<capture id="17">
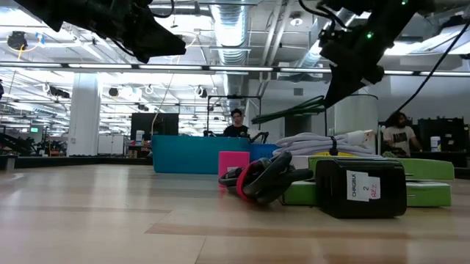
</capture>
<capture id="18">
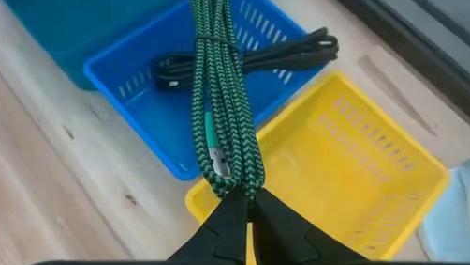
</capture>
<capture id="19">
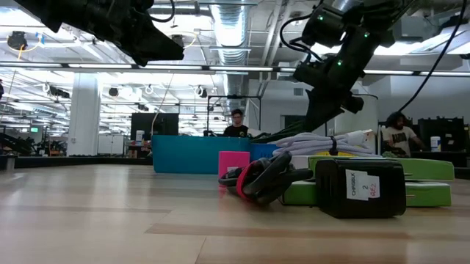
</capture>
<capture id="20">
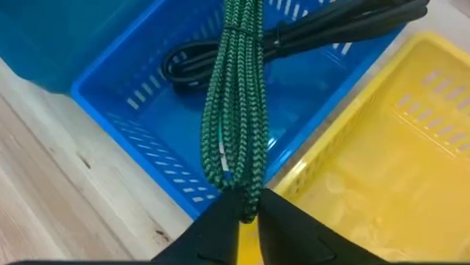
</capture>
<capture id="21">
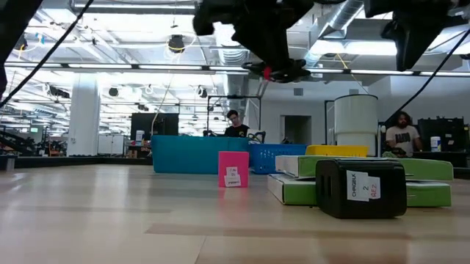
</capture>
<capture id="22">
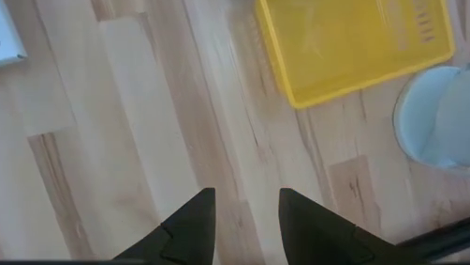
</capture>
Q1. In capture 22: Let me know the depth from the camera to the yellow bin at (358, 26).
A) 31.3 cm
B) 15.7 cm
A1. A

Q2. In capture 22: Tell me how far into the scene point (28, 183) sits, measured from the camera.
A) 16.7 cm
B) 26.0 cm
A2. B

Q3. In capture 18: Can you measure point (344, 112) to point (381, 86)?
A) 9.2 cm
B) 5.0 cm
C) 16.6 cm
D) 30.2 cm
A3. A

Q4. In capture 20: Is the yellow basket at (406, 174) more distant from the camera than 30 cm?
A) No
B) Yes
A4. A

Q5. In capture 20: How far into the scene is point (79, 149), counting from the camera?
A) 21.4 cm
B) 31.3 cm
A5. A

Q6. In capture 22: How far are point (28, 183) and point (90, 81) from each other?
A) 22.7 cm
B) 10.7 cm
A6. B

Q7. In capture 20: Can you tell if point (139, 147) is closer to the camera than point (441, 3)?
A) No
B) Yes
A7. B

